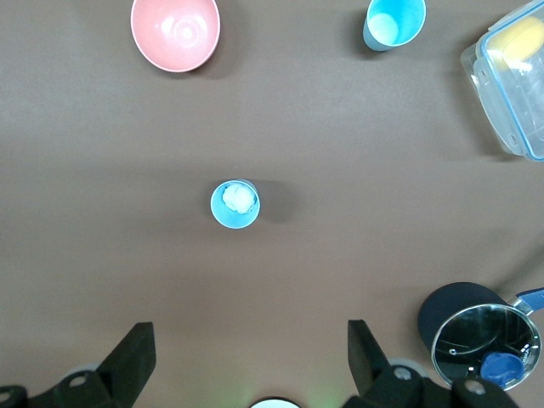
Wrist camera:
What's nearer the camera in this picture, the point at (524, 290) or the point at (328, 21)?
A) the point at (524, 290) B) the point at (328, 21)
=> B)
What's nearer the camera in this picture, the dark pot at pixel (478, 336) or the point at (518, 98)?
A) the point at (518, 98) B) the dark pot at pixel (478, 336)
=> A)
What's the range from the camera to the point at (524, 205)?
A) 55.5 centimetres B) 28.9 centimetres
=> A)
